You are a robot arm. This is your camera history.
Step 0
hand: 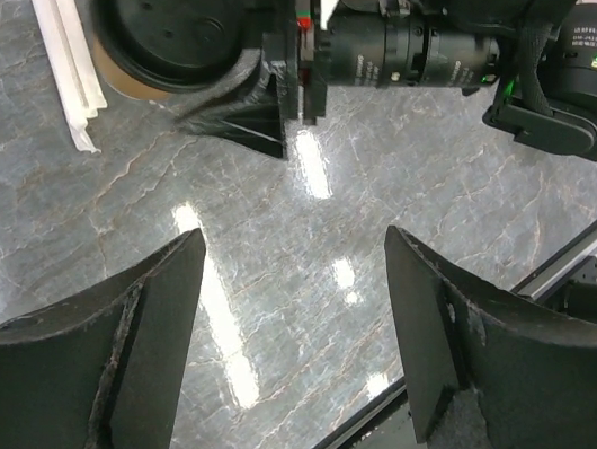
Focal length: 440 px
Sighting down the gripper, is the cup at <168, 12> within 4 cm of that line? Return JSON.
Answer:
{"estimate": false}
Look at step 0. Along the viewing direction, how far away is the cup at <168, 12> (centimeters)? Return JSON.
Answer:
{"estimate_cm": 23.1}
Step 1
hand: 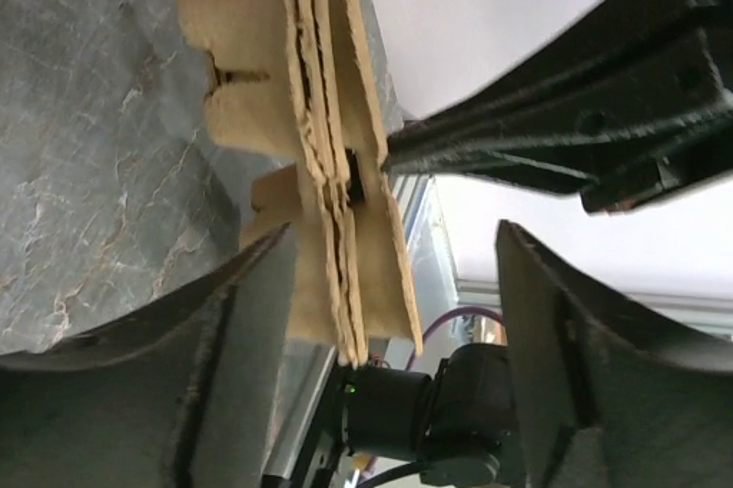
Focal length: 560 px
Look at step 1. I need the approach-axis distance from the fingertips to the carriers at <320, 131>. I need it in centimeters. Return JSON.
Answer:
{"estimate_cm": 5.3}
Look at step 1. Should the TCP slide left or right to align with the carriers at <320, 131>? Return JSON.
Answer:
{"estimate": "left"}
